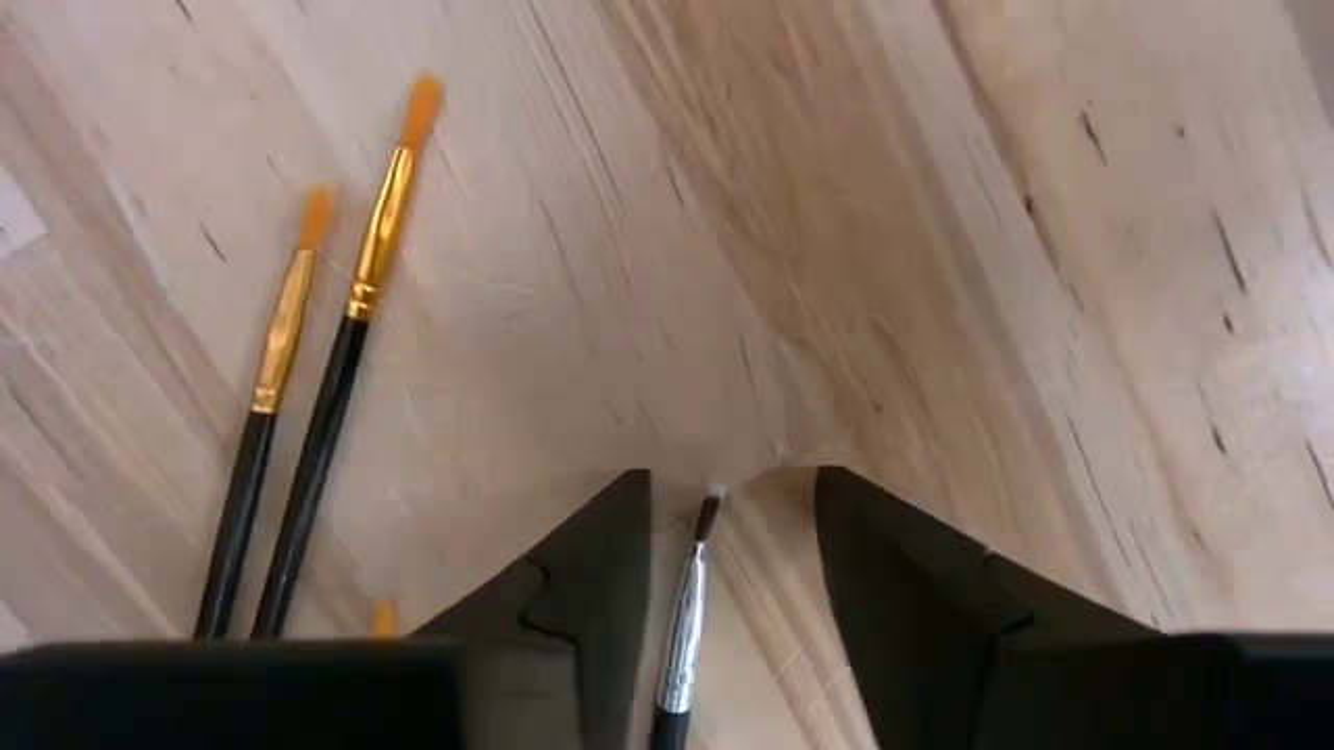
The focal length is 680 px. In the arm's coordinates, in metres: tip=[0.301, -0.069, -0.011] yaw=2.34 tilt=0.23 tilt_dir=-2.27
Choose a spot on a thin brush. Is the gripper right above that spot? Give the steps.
Thin brush: pixel (686, 628)
Spot straight below the gripper: (743, 478)
Offset right in the picture ≈ -0.009 m
Offset up in the picture ≈ -0.027 m
Picture right, in the arm's axes = (cos(yaw), sin(yaw)) = (cos(2.34), sin(2.34)) = (-0.696, 0.718)
Picture up, in the arm's axes = (-sin(yaw), cos(yaw)) = (-0.718, -0.696)
Move = offset right × picture right + offset up × picture up = -0.009 × (-0.696, 0.718) + (-0.027) × (-0.718, -0.696) = (0.026, 0.012) m
Target = tip + move = (0.301, -0.069) + (0.026, 0.012) = (0.327, -0.057) m
Distance to move = √(0.026² + 0.012²) = 0.029 m
Lined up (within 0.02 m)? 0.029 ≥ 0.02, so no
